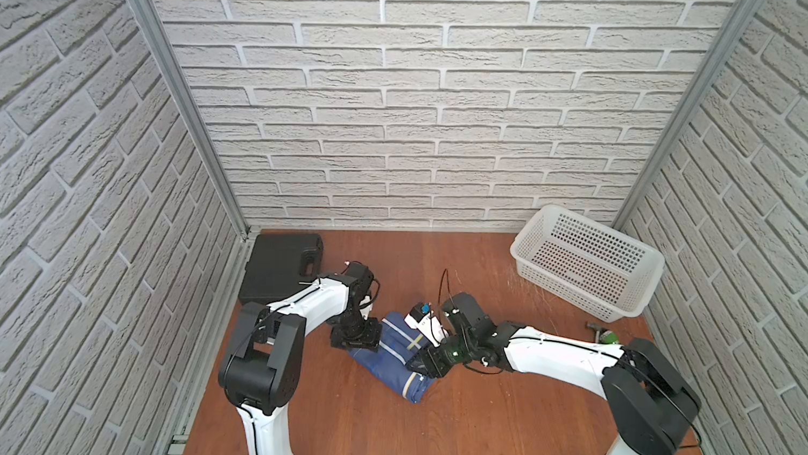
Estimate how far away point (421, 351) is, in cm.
78.2
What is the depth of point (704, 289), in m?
0.89
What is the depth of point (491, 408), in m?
0.89
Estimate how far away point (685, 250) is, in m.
0.95
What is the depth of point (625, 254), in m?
1.10
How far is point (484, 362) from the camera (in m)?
0.67
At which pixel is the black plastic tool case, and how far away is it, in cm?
(277, 262), 107.1 cm
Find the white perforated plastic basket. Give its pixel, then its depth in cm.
(605, 273), 112.0 cm
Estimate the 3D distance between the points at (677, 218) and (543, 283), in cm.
36.4
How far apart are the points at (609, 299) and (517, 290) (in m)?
0.25
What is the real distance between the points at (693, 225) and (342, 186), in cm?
90.9
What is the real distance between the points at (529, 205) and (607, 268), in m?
0.29
